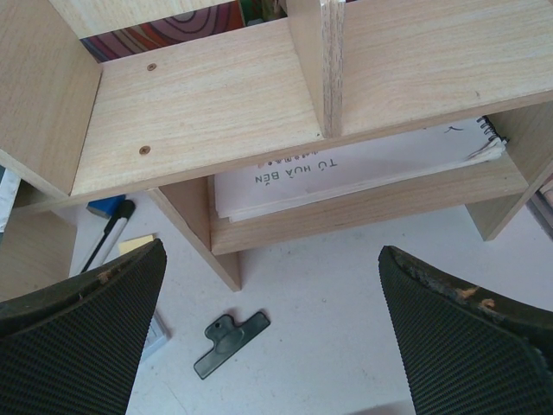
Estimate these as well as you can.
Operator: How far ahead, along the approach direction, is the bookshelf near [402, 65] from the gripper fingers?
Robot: 15.6 centimetres
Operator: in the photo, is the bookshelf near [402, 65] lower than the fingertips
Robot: no
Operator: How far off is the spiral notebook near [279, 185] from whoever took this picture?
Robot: 34.6 centimetres
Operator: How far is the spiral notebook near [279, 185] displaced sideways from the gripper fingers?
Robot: right by 0.4 centimetres
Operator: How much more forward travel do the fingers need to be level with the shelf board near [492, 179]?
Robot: 15.3 centimetres
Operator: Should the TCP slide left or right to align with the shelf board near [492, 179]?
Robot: right
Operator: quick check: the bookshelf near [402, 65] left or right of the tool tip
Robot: right
